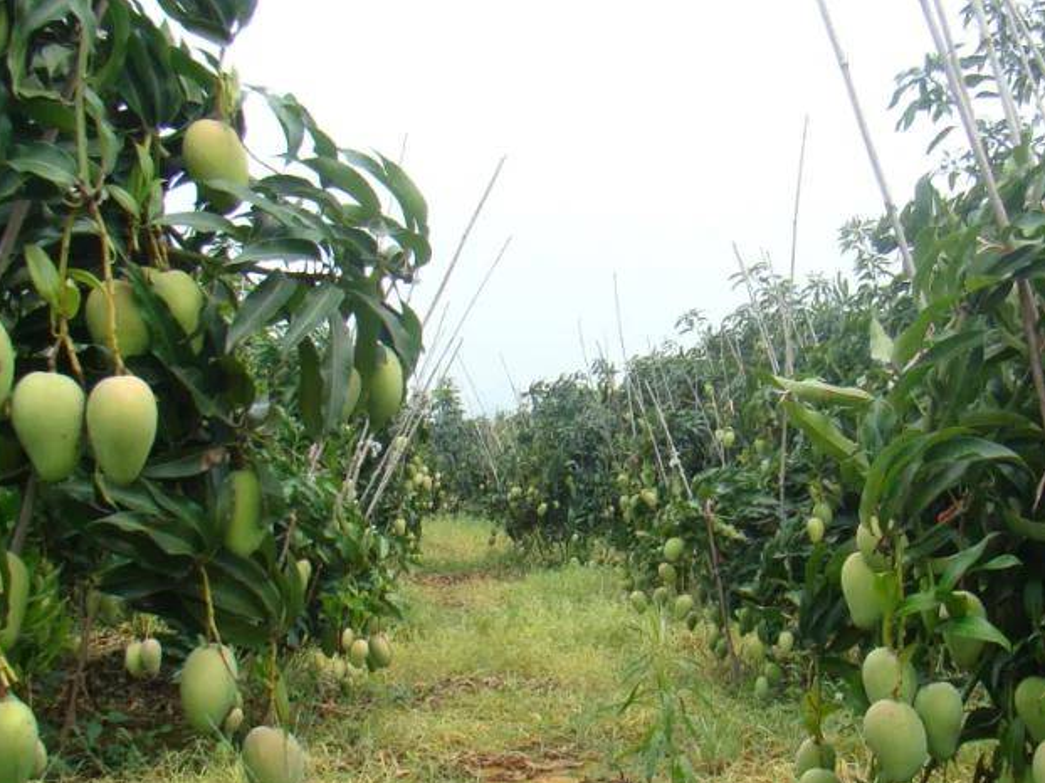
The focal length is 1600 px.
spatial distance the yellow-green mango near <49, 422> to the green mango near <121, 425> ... 0.08m
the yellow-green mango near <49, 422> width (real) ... 0.08m
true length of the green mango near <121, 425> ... 0.12m
